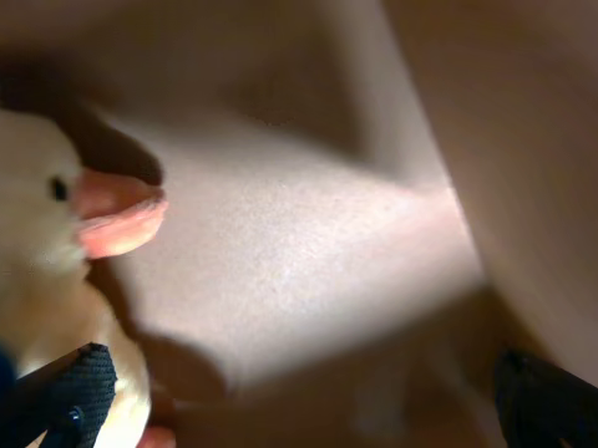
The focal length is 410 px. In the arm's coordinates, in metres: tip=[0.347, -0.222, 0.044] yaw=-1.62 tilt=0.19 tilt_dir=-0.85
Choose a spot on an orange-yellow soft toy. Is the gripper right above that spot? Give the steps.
Orange-yellow soft toy: pixel (9, 213)
Spot straight below the gripper: (277, 278)
Gap right in the picture ≈ -0.059 m
Gap up in the picture ≈ 0.038 m
Picture right, in the arm's axes = (cos(yaw), sin(yaw)) = (cos(-1.62), sin(-1.62)) = (-0.049, -0.999)
Picture up, in the arm's axes = (-sin(yaw), cos(yaw)) = (0.999, -0.049)
Move = gap right · picture right + gap up · picture up = -0.059 · (-0.049, -0.999) + 0.038 · (0.999, -0.049) = (0.041, 0.057) m
Goal = tip + move = (0.347, -0.222) + (0.041, 0.057) = (0.388, -0.165) m
Distance to move = √(0.041² + 0.057²) = 0.070 m
Lined up (within 0.02 m)? 0.070 ≥ 0.02, so no
